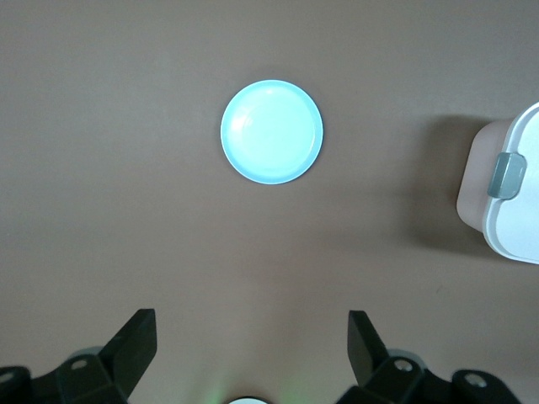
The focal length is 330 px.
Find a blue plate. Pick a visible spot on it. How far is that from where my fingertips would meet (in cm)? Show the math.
Where the fingertips would meet: at (251, 328), depth ~ 16.4 cm
Blue plate: at (272, 130), depth ~ 60.1 cm
Ahead = object depth - fingertip depth = 60.1 - 16.4 = 43.7 cm
Right of the fingertips ~ 1.1 cm
Down from the fingertips ~ -20.1 cm
Total distance = sqrt(ahead**2 + right**2 + down**2) = sqrt(43.7**2 + 1.1**2 + (-20.1)**2) = 48.1 cm
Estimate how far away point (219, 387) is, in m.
0.71
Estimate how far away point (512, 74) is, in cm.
57.5
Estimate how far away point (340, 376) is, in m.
0.70
